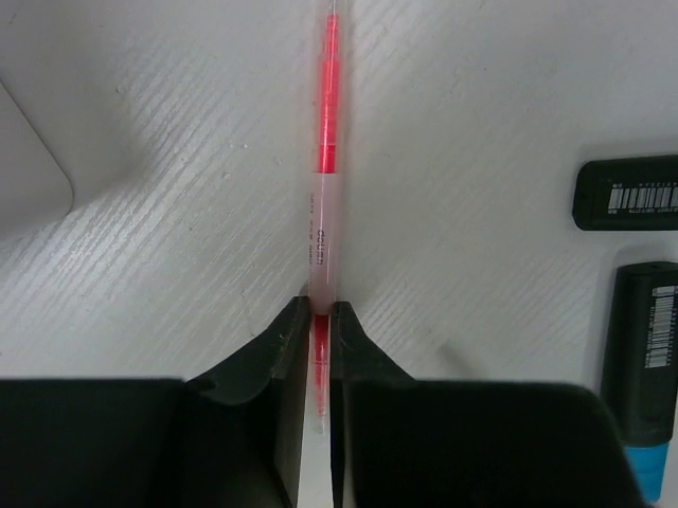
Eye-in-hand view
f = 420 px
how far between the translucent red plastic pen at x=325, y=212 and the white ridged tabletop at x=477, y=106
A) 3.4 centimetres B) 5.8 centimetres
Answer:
B
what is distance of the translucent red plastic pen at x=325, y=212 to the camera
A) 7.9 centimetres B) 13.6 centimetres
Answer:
B
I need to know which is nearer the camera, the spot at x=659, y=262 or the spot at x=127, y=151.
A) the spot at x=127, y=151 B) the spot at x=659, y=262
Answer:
A
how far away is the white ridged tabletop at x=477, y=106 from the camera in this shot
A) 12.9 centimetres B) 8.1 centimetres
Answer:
A
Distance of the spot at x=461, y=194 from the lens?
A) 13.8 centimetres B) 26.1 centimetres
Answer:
A
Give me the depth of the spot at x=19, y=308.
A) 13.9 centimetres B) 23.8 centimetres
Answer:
A
